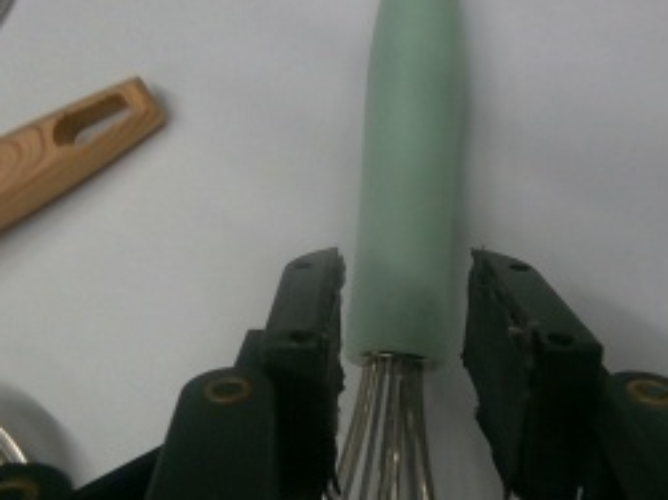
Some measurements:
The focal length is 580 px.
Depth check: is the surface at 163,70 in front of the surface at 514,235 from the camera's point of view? no
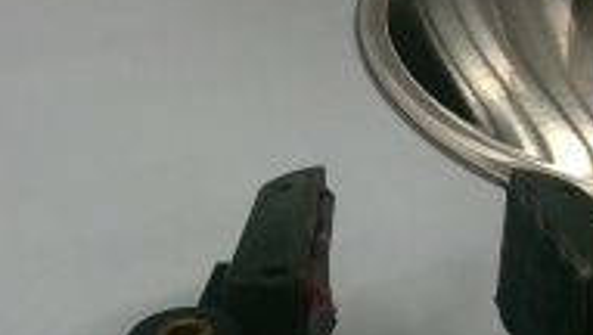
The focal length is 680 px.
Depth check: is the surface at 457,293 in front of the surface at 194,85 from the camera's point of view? yes
